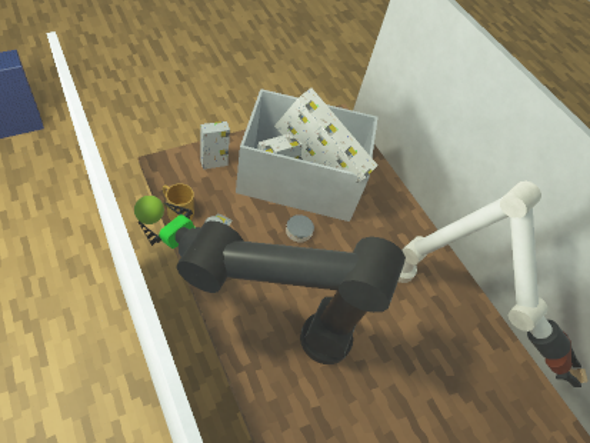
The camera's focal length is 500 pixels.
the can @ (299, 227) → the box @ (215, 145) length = 0.38 meters
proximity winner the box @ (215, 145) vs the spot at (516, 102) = the spot at (516, 102)
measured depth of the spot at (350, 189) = 1.50 meters
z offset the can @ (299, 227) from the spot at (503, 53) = 0.22 meters
